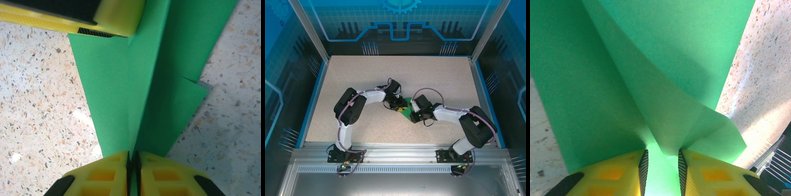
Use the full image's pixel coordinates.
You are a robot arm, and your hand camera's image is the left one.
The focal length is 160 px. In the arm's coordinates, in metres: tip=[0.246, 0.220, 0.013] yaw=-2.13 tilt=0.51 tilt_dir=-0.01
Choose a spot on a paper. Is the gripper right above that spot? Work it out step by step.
Paper: at (114, 89)
Going straight down, the gripper lands at: (136, 154)
Error right in the picture ≈ -0.014 m
Error up in the picture ≈ 0.041 m
Picture right, in the arm's axes = (cos(yaw), sin(yaw)) = (cos(-2.13), sin(-2.13)) = (-0.531, -0.848)
Picture up, in the arm's axes = (-sin(yaw), cos(yaw)) = (0.848, -0.531)
Move = error right × picture right + error up × picture up = -0.014 × (-0.531, -0.848) + 0.041 × (0.848, -0.531) = (0.042, -0.010) m
New position = tip + move = (0.246, 0.220) + (0.042, -0.010) = (0.288, 0.210) m
Distance to move = √(0.042² + (-0.010)²) = 0.043 m
Lined up (within 0.02 m)? 0.043 ≥ 0.02, so no
